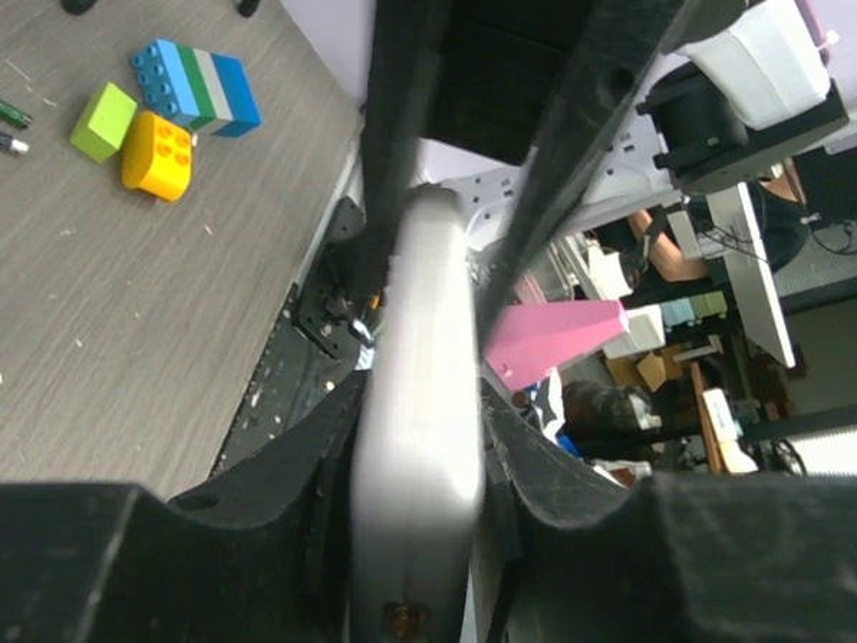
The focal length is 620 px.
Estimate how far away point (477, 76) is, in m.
0.188
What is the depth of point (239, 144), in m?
0.593
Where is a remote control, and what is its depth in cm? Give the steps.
Position in the image: (417, 385)
Edge pixels: (361, 416), (480, 416)
Apparent span = 480 - 361 = 119 px
Physical span ≈ 1.7 cm
Depth = focal length × physical span / apparent span = 620 × 1.7 / 119 = 8.9 cm
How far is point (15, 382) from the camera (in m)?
0.355
